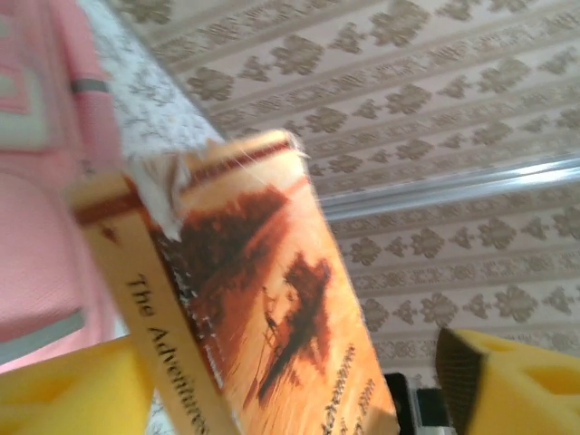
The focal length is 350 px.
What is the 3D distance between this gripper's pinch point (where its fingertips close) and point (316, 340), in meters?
0.043

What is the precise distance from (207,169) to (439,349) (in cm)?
7.9

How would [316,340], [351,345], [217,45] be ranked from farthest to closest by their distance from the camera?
1. [217,45]
2. [351,345]
3. [316,340]

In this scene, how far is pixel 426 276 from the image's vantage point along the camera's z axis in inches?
28.66

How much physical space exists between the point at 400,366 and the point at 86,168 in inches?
25.37

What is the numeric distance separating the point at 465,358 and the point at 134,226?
7.9 cm

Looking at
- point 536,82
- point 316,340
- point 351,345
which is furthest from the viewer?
point 536,82

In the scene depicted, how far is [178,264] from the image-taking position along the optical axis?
0.078 m

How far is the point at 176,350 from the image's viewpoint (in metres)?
0.079

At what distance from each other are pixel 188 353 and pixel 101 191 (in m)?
0.040

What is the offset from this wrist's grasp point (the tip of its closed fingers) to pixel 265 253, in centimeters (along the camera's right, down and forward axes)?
(-1.1, -2.3, 2.1)

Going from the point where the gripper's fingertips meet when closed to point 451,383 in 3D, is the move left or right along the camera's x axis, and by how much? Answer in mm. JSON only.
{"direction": "right", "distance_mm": 38}

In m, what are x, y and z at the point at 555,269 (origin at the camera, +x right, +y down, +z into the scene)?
(0.490, 0.096, 0.652)

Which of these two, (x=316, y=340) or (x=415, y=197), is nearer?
(x=316, y=340)

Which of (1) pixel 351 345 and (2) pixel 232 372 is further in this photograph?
(1) pixel 351 345

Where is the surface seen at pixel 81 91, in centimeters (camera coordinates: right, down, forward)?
(-15.2, -9.0, 25.0)

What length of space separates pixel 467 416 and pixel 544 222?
763 millimetres

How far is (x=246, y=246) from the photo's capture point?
0.106m

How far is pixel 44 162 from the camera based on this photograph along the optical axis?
0.689ft

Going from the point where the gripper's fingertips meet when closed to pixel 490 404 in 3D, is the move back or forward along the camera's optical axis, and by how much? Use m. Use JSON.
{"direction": "back", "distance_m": 0.023}

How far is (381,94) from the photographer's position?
1.788ft

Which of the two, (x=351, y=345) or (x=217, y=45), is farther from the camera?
(x=217, y=45)

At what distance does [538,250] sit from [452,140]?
0.896 feet

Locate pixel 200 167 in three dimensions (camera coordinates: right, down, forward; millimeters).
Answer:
(-24, -13, 93)

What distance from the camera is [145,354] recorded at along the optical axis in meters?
0.080

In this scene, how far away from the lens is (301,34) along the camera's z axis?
45.0 cm

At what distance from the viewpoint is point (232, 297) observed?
93mm
